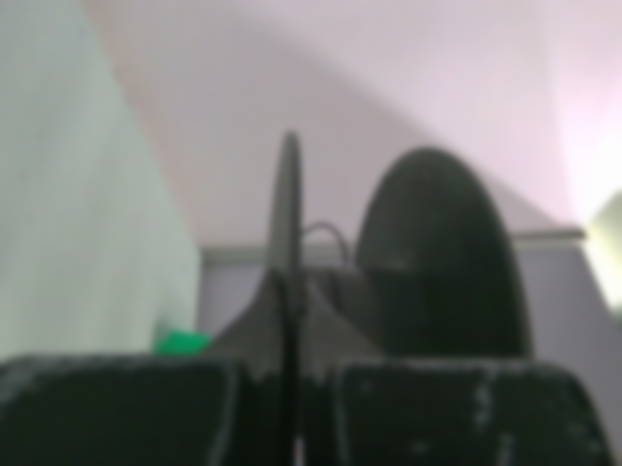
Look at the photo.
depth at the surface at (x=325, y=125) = 70.6 cm.
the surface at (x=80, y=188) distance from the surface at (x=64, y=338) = 16.2 cm.
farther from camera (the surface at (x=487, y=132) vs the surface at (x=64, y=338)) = The surface at (x=487, y=132).
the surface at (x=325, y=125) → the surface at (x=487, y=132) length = 29.0 cm.
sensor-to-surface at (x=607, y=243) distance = 172.5 cm.
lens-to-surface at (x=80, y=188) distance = 45.6 cm.
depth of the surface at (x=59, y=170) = 41.8 cm.
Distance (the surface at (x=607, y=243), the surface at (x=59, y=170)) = 196.7 cm.
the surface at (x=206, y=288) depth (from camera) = 99.8 cm.
